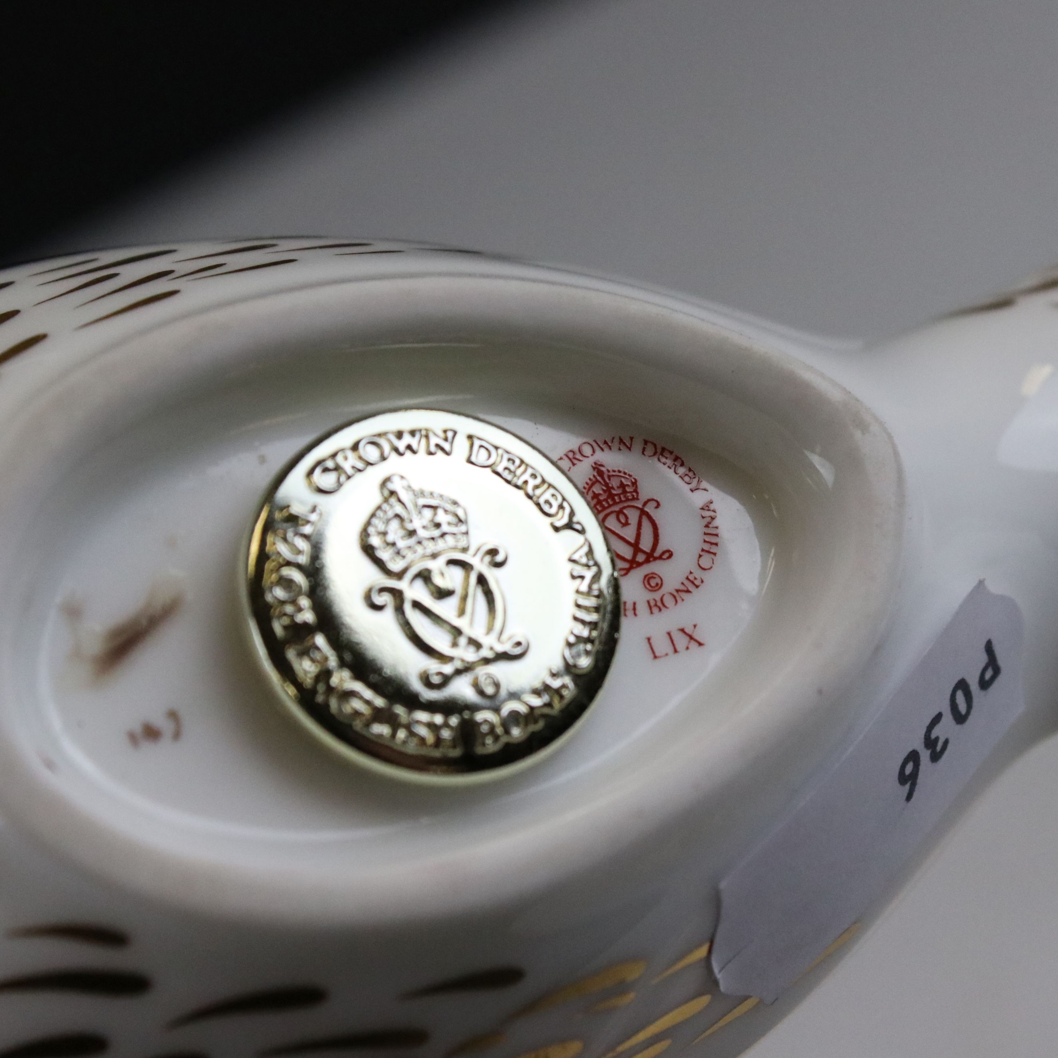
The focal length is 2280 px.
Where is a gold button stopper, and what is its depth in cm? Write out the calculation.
Location: (430, 594)
Opposite edges: (281, 473), (579, 717)
Span in the image = √((579 - 281)² + (717 - 473)²) = 385 px
Actual span ≈ 2.3 cm
Distance = focal length · actual span / span in the image = 2280 · 2.3 / 385 = 13.6 cm
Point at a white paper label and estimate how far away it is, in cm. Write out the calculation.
Location: (873, 803)
Opposite edges: (723, 990), (1019, 610)
Span in the image = √((1019 - 723)² + (990 - 610)²) = 482 px
Actual span ≈ 3.2 cm
Distance = focal length · actual span / span in the image = 2280 · 3.2 / 482 = 15.1 cm
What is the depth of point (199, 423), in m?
0.141
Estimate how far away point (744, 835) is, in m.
0.140
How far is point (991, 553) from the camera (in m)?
0.157
